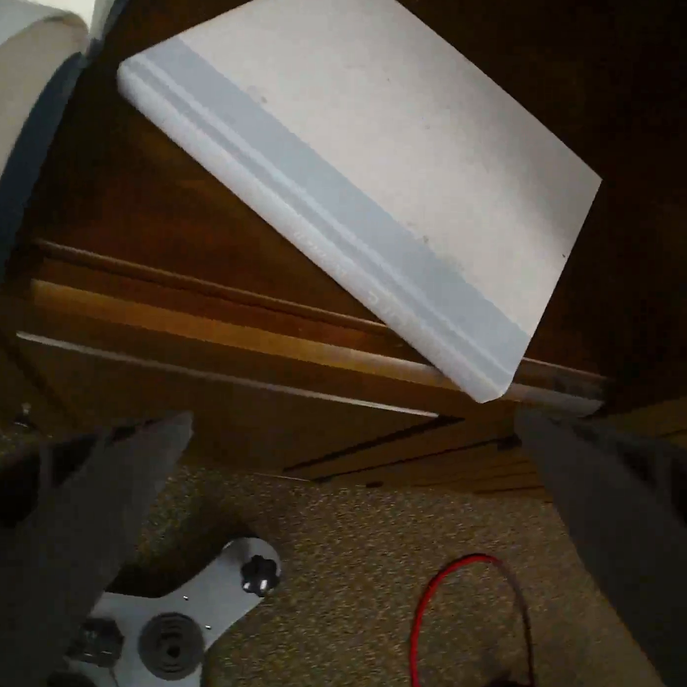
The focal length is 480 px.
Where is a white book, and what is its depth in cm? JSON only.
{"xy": [325, 105], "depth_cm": 25.1}
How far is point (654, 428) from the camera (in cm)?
28.7
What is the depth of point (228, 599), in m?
0.71
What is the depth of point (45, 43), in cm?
17.9
